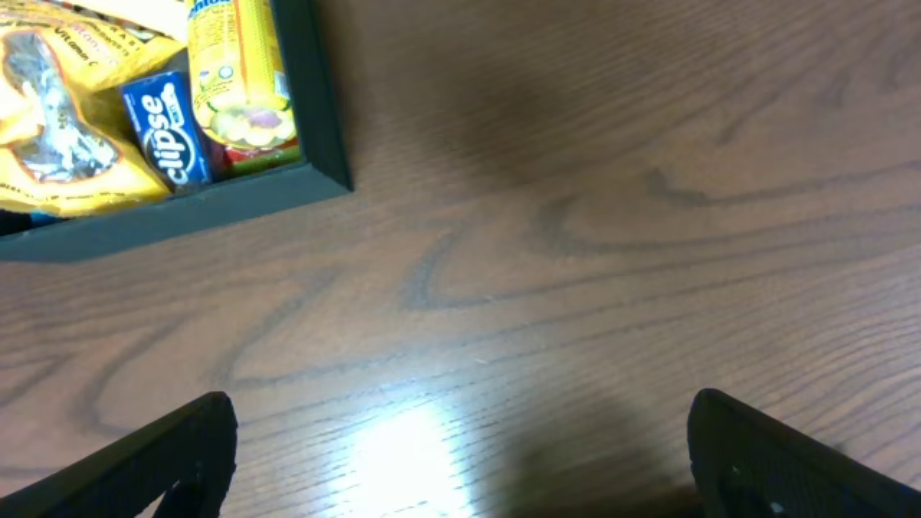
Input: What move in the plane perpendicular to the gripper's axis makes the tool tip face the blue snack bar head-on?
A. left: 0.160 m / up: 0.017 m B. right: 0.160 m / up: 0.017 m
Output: A
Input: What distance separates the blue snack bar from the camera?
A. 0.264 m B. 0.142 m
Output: A
